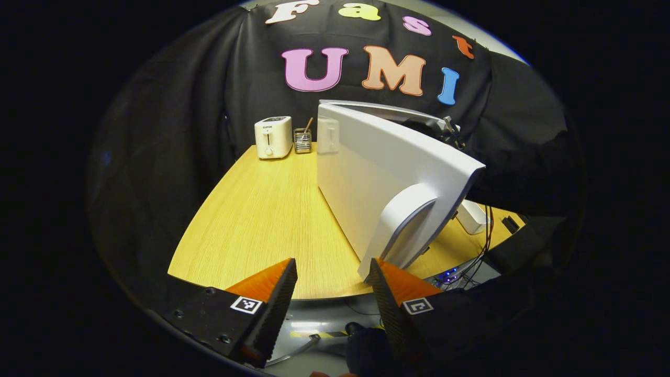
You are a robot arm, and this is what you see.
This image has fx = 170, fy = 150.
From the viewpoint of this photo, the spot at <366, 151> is 19.3cm away.
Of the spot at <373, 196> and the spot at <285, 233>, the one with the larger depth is the spot at <285, 233>.
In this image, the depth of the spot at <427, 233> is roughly 12.0cm.
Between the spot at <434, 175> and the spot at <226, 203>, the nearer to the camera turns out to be the spot at <434, 175>.
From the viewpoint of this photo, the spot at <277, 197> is 42.6cm away.
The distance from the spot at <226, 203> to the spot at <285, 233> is 21.3cm.
